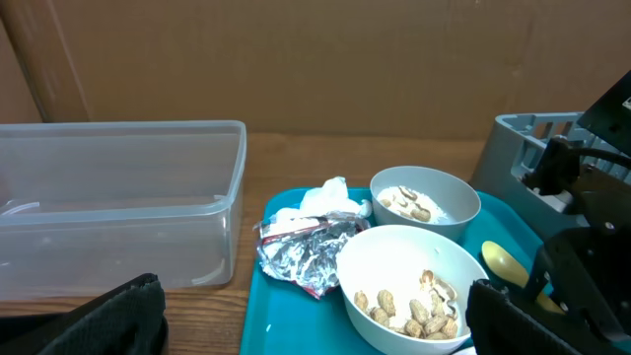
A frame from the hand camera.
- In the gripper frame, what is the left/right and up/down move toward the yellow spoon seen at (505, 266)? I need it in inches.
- right by 7.3 in, down by 5.6 in
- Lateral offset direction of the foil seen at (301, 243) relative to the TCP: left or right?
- left
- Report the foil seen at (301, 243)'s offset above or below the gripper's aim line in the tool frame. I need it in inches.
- down by 4.7 in
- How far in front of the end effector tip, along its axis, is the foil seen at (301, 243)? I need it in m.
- 0.178 m
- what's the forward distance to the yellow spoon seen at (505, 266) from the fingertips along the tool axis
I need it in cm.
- 17.1 cm
